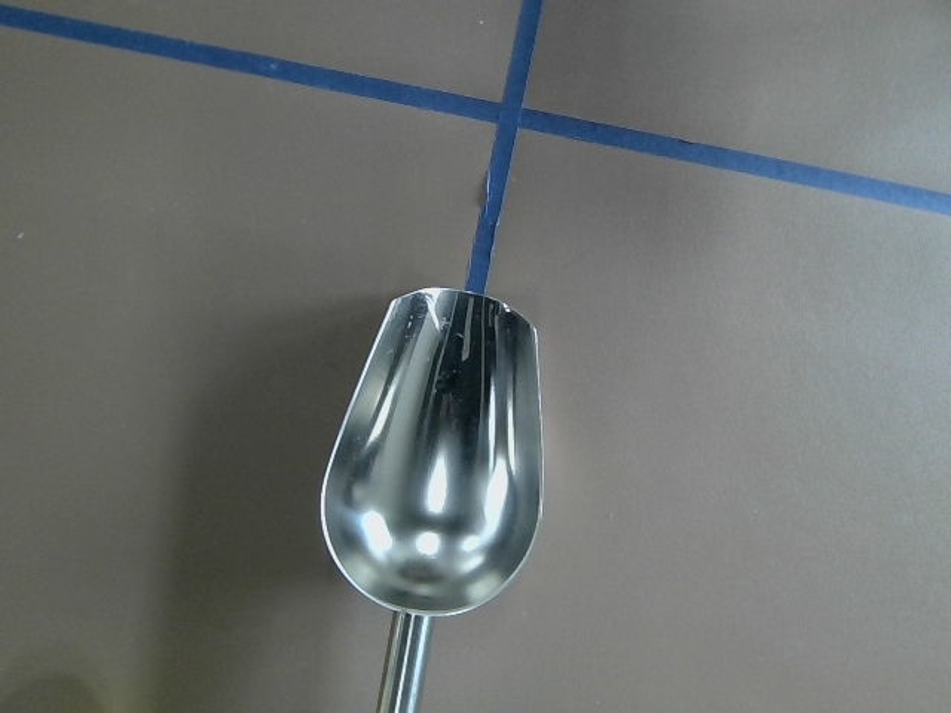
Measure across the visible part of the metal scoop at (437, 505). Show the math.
Real size: about 9.8 cm
Edges: (328, 469), (533, 537)
Size in pixels = sqrt((533 - 328)^2 + (537 - 469)^2) = 216 px
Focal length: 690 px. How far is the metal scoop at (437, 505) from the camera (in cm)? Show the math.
Distance = focal length * real size / size in pixels = 690 * 9.8 / 216 = 31.3 cm
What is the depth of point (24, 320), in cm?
34.0
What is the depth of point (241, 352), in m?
0.343
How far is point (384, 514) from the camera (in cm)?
31.4
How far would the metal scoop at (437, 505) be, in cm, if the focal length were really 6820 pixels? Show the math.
Distance = focal length * real size / size in pixels = 6820 * 9.8 / 216 = 309.4 cm
